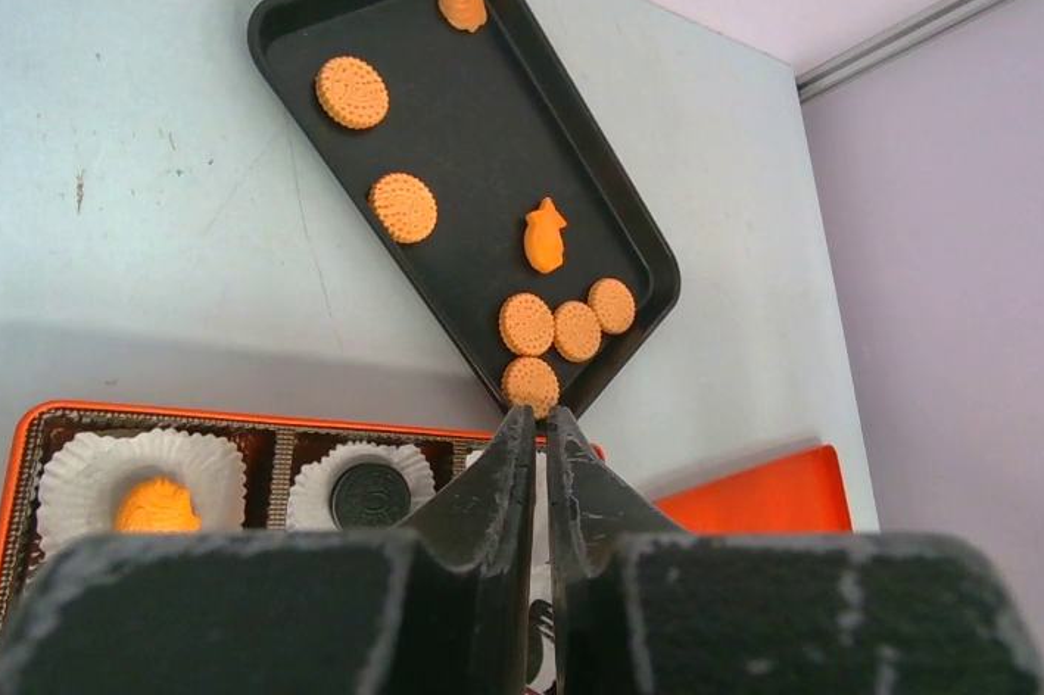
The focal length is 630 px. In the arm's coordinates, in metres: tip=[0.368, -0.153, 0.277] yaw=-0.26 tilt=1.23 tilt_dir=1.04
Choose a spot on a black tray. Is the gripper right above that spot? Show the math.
Black tray: at (489, 128)
Spot straight below the gripper: (278, 467)
Gap right in the image ≈ 0.142 m
Gap up in the image ≈ 0.270 m
Image right, in the arm's axes = (cos(yaw), sin(yaw)) = (cos(-0.26), sin(-0.26)) = (0.966, -0.257)
Image up, in the arm's axes = (-sin(yaw), cos(yaw)) = (0.257, 0.966)
Move = gap right × image right + gap up × image up = 0.142 × (0.966, -0.257) + 0.270 × (0.257, 0.966) = (0.207, 0.224) m
Goal = tip + move = (0.368, -0.153) + (0.207, 0.224) = (0.575, 0.071) m
Distance to move = √(0.207² + 0.224²) = 0.305 m
Lined up (within 0.02 m)? 0.305 ≥ 0.02, so no
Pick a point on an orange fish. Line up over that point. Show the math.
Orange fish: at (545, 223)
Spot straight below the gripper: (278, 467)
Gap right in the image ≈ 0.189 m
Gap up in the image ≈ 0.198 m
Image right, in the arm's axes = (cos(yaw), sin(yaw)) = (cos(-0.26), sin(-0.26)) = (0.966, -0.257)
Image up, in the arm's axes = (-sin(yaw), cos(yaw)) = (0.257, 0.966)
Move = gap right × image right + gap up × image up = 0.189 × (0.966, -0.257) + 0.198 × (0.257, 0.966) = (0.233, 0.143) m
Goal = tip + move = (0.368, -0.153) + (0.233, 0.143) = (0.601, -0.010) m
Distance to move = √(0.233² + 0.143²) = 0.273 m
Lined up before moving (within 0.02 m)? 0.273 ≥ 0.02, so no
